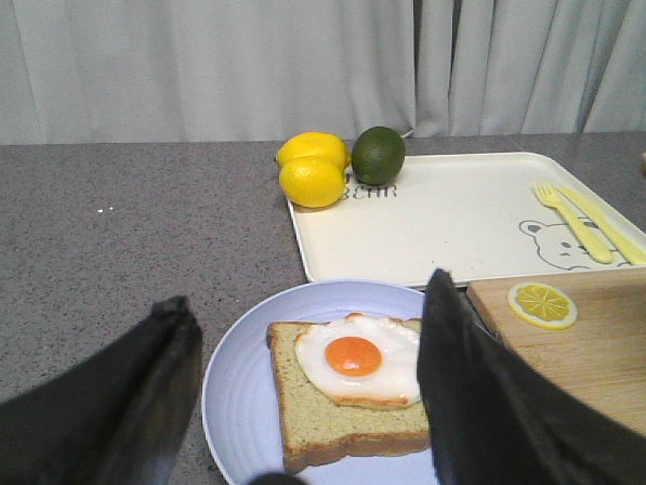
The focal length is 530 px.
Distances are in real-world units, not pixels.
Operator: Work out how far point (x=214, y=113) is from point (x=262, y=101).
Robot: Approximately 7 centimeters.
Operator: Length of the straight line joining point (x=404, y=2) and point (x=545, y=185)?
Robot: That's roughly 30 centimeters.
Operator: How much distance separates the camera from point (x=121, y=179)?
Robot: The depth is 66 centimeters.
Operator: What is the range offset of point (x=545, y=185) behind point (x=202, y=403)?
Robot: Approximately 33 centimeters.
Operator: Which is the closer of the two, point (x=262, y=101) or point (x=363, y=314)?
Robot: Point (x=363, y=314).
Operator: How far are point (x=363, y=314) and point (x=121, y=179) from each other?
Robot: ~39 centimeters
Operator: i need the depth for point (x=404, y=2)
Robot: Roughly 67 centimeters from the viewpoint.
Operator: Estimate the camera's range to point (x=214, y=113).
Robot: I'd say 74 centimeters.
